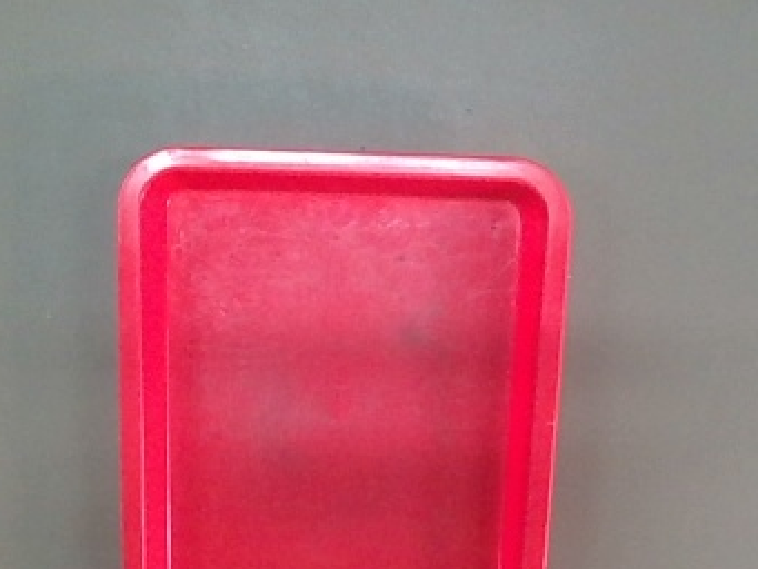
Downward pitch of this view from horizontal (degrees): 84
